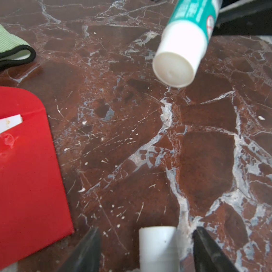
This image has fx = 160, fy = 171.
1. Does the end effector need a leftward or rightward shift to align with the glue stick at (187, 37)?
Right
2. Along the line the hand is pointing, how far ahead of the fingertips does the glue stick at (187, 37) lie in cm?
2.0 cm
